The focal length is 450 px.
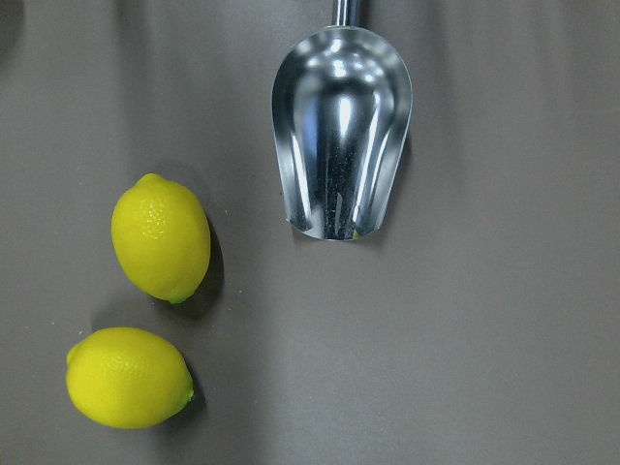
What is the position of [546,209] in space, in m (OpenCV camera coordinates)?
(0.180, -0.016, 0.343)

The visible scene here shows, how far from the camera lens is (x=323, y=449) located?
35.6 cm

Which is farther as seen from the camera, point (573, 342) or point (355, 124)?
point (573, 342)

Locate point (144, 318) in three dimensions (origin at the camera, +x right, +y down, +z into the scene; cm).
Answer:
(-13.5, 7.1, 36.3)

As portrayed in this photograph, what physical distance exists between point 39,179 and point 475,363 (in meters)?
0.380

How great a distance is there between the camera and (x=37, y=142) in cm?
36.7

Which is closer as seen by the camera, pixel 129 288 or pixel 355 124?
pixel 355 124

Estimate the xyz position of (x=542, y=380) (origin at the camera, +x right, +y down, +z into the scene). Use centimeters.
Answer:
(17.8, 11.5, 34.6)

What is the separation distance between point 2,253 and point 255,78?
9.97 inches

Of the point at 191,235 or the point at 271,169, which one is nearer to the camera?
the point at 191,235

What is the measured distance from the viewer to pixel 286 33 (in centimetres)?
35.2

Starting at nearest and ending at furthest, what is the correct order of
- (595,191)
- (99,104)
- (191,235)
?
(191,235)
(595,191)
(99,104)

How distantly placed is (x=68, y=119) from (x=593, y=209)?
420 mm

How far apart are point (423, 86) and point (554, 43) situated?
10.3 cm

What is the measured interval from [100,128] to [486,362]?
0.359 meters

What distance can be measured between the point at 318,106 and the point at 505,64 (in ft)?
0.496

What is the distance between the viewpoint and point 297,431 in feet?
1.171

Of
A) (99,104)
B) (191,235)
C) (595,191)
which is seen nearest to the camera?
(191,235)

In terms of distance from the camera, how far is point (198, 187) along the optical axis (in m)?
0.359

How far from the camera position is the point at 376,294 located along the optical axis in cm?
35.2

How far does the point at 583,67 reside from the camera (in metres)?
0.339

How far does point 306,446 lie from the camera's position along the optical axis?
35.7 cm

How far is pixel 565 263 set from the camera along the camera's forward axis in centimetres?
34.3
